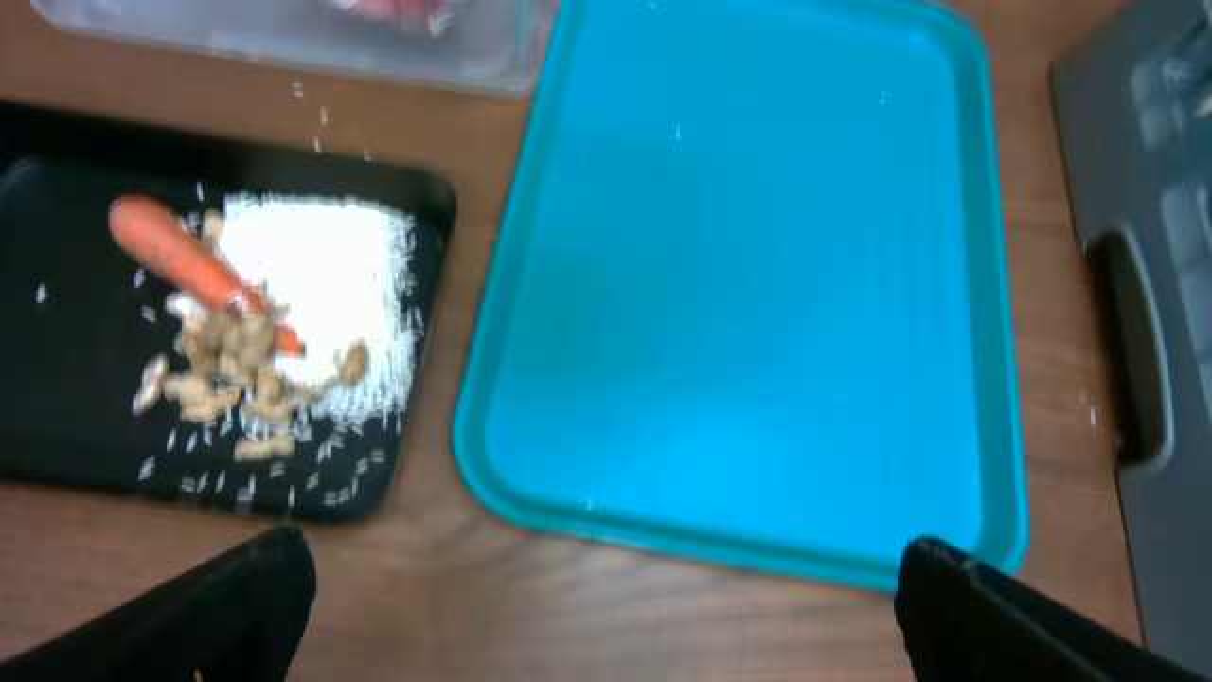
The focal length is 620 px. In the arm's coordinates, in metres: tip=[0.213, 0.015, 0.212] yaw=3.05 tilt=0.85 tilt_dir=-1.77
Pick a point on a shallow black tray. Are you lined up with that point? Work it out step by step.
Shallow black tray: at (82, 341)
Spot straight below the gripper: (549, 580)
Gap right in the image ~ -0.244 m
Gap up in the image ~ 0.109 m
Image right, in the arm's axes = (cos(yaw), sin(yaw)) = (cos(3.05), sin(3.05)) = (-0.996, 0.091)
Image up, in the arm's axes = (-sin(yaw), cos(yaw)) = (-0.091, -0.996)
Move = gap right * image right + gap up * image up = -0.244 * (-0.996, 0.091) + 0.109 * (-0.091, -0.996) = (0.233, -0.131) m
Target = tip + move = (0.213, 0.015) + (0.233, -0.131) = (0.446, -0.116) m
Length of the move = sqrt(0.233**2 + (-0.131)**2) = 0.267 m
Lined up (within 0.02 m)? 0.267 >= 0.02, so no
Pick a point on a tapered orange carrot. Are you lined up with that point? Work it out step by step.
Tapered orange carrot: at (165, 249)
Spot straight below the gripper: (549, 580)
Gap right in the image ~ -0.202 m
Gap up in the image ~ 0.152 m
Image right, in the arm's axes = (cos(yaw), sin(yaw)) = (cos(3.05), sin(3.05)) = (-0.996, 0.091)
Image up, in the arm's axes = (-sin(yaw), cos(yaw)) = (-0.091, -0.996)
Move = gap right * image right + gap up * image up = -0.202 * (-0.996, 0.091) + 0.152 * (-0.091, -0.996) = (0.187, -0.170) m
Target = tip + move = (0.213, 0.015) + (0.187, -0.170) = (0.400, -0.155) m
Length of the move = sqrt(0.187**2 + (-0.170)**2) = 0.253 m
Lined up (within 0.02 m)? 0.253 >= 0.02, so no
